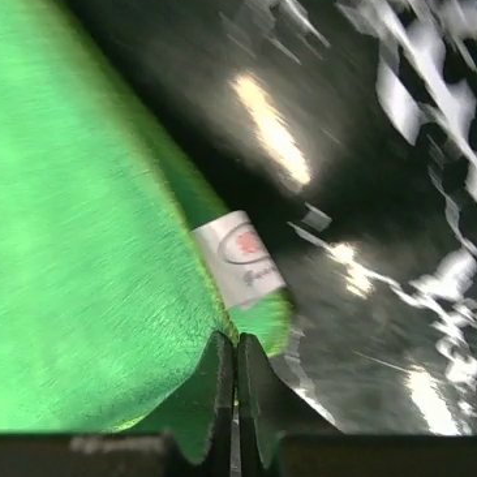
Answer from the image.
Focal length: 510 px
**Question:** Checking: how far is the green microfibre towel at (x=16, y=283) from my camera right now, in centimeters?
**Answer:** 22.2 cm.

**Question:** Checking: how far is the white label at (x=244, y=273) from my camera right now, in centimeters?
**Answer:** 16.6 cm.

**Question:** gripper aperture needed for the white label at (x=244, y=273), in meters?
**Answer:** 0.019 m.

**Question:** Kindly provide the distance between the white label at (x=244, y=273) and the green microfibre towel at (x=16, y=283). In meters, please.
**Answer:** 0.114 m.

